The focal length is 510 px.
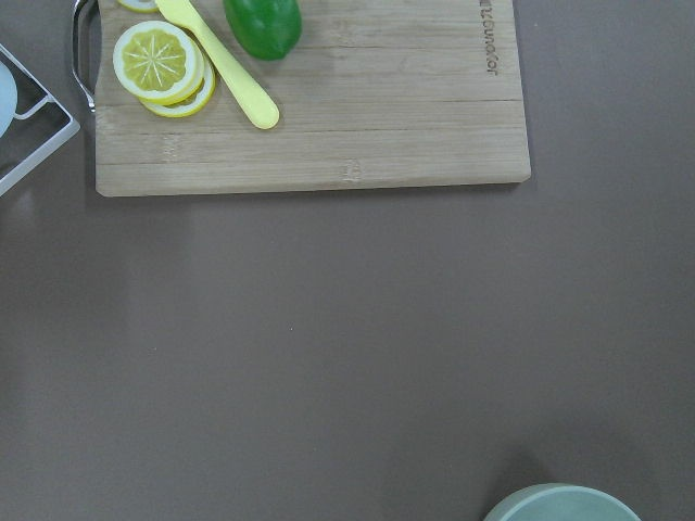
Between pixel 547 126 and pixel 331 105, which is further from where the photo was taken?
pixel 547 126

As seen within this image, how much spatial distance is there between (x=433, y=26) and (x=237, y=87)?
0.167 m

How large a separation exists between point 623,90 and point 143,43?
389 millimetres

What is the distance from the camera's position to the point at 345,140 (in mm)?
387

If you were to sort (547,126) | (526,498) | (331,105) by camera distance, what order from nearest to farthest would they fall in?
1. (526,498)
2. (331,105)
3. (547,126)

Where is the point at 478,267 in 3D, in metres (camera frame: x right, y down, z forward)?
(0.103, 0.003, 0.400)

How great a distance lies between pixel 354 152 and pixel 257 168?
0.074 meters

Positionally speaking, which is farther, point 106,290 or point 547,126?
point 547,126

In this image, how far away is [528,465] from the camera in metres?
0.388

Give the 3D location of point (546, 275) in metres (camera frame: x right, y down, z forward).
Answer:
(0.160, 0.009, 0.406)

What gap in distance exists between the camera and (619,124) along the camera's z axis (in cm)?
42.8

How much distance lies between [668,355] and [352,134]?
0.312 meters

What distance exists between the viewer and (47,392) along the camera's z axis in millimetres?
354

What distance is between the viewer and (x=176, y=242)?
37.6cm

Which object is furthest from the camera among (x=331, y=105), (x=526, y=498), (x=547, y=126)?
(x=547, y=126)

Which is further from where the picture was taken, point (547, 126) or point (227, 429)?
point (547, 126)

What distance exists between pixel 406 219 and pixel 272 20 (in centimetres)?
17.4

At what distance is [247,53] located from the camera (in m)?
0.384

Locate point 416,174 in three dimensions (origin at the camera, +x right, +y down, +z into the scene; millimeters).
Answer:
(53, -69, 391)

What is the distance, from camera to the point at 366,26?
1.314ft

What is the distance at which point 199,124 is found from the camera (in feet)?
1.228

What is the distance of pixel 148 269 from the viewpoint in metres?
0.372

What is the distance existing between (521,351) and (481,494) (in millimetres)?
113
